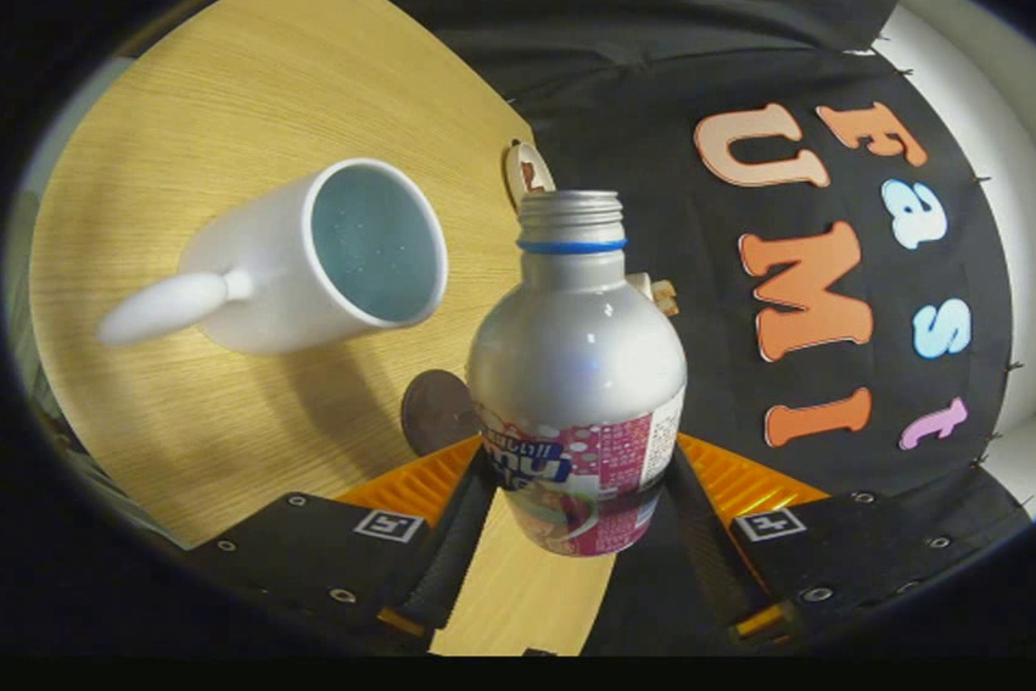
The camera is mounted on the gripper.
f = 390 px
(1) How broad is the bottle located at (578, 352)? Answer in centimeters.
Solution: 6.3 centimeters
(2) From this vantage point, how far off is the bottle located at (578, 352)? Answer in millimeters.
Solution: 97 millimeters
